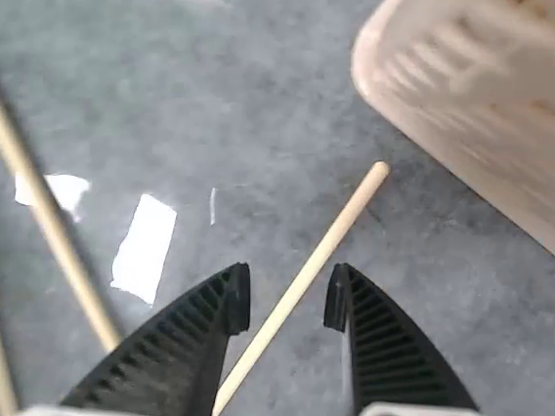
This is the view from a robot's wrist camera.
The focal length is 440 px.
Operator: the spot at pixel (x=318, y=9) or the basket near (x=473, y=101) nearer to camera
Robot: the basket near (x=473, y=101)
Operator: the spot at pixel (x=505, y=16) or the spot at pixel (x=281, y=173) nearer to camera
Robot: the spot at pixel (x=505, y=16)
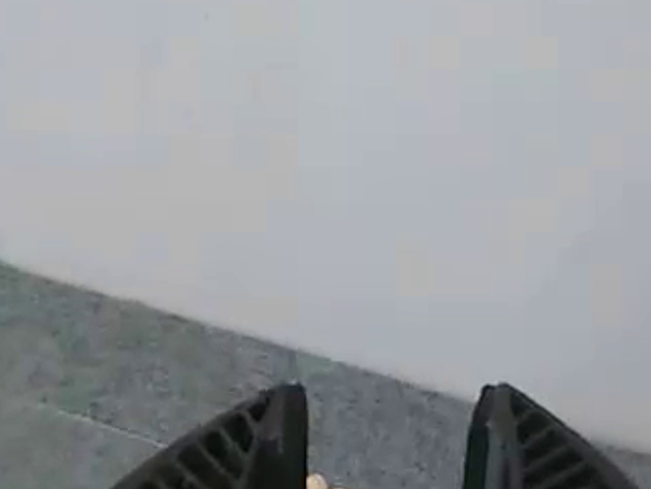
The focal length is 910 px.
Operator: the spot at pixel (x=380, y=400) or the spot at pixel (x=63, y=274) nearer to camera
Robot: the spot at pixel (x=380, y=400)
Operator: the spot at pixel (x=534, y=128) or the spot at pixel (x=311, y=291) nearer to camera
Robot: the spot at pixel (x=534, y=128)
